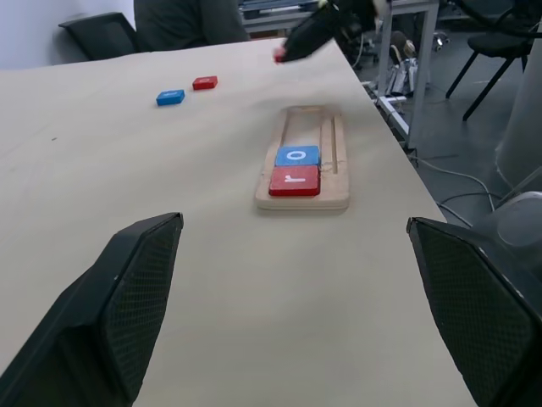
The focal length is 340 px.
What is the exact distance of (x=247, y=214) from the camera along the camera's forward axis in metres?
0.215

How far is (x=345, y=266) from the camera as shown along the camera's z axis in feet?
0.547

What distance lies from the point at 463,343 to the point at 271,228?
5.34 inches

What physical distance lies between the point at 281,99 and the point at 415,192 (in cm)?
21.6

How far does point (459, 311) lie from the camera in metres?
0.075

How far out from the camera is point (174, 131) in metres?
0.341

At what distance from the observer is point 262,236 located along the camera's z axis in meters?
0.195

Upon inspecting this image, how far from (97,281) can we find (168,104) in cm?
39.4

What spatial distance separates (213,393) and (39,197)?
0.763ft

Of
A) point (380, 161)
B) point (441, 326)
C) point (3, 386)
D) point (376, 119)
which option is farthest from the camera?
point (376, 119)

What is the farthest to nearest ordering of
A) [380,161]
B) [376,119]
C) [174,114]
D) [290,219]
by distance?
[174,114] → [376,119] → [380,161] → [290,219]

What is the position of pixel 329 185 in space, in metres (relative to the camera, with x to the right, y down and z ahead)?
(0.038, -0.012, 0.218)

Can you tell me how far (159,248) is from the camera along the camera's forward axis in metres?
0.084

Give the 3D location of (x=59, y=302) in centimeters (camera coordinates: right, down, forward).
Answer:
(-3.9, 1.8, 6.0)

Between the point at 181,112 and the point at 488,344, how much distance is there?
37.9 centimetres

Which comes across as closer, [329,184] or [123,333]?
[123,333]

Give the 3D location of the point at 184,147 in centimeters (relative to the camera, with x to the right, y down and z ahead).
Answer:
(-8.1, -5.3, 30.7)

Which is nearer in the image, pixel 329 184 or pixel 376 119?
pixel 329 184

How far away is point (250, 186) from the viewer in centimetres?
24.2

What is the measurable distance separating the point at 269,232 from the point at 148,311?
0.413 feet

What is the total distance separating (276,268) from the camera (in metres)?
0.173

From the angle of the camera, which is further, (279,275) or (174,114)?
(174,114)

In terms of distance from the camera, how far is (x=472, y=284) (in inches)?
2.79
